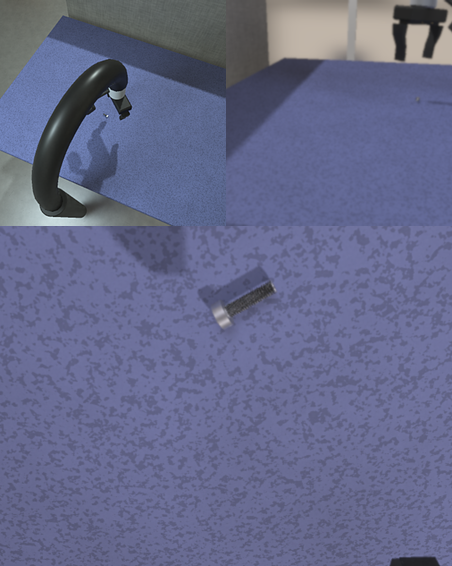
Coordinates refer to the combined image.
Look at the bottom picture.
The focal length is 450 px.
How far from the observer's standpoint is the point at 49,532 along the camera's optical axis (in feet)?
0.738

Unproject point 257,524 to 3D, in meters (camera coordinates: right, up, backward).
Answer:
(0.016, -0.065, -0.228)

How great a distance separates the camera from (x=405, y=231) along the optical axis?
144mm

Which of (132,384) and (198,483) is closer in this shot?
(132,384)

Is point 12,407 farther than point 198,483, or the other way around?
point 198,483

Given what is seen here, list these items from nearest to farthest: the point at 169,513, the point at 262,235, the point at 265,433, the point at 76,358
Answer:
the point at 262,235
the point at 76,358
the point at 265,433
the point at 169,513

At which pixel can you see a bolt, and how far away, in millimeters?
[240, 303], 149 millimeters

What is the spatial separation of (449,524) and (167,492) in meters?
0.146

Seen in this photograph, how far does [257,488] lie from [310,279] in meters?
0.102

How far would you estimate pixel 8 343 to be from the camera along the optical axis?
162 millimetres

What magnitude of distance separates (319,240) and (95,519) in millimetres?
163

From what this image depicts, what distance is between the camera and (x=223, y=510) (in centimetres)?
22.1

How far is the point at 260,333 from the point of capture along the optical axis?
164mm

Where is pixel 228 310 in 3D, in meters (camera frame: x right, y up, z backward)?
(0.001, 0.028, -0.151)

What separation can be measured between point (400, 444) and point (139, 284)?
0.428 feet

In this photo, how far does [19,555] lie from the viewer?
0.235 metres

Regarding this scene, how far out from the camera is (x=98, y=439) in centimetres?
19.0

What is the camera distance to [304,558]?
24.7 cm
